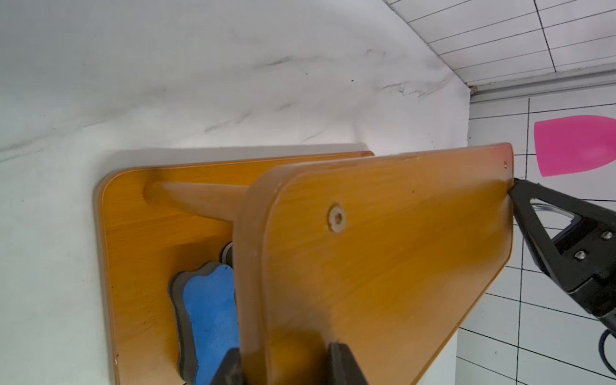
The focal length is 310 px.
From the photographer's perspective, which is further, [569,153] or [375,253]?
[569,153]

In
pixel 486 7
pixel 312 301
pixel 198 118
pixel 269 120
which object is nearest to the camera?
pixel 312 301

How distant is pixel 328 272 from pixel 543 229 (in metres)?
0.22

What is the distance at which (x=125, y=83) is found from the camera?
177 millimetres

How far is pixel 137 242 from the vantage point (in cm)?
17.8

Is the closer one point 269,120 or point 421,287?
point 421,287

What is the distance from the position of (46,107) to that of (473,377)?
33.09 inches

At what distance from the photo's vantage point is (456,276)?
172mm

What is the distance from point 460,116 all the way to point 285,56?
48.2 centimetres

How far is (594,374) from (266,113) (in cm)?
70.9

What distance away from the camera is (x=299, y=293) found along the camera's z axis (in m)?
0.08

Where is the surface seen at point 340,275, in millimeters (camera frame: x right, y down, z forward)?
(9, 22, 91)

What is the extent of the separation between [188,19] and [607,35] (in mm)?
611

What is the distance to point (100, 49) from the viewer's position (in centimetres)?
16.6

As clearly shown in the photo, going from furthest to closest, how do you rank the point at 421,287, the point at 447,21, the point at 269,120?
the point at 447,21, the point at 269,120, the point at 421,287

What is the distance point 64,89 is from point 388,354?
191mm

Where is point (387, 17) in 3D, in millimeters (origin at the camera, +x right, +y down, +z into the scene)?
(102, -213, 413)

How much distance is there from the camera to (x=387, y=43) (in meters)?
0.42

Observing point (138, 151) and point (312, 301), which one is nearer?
point (312, 301)

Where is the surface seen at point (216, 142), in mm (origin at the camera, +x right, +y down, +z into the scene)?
(-68, -34, 227)

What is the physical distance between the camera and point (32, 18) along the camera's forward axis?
14.2cm

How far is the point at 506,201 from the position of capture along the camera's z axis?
0.26 m

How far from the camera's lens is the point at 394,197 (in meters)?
0.12
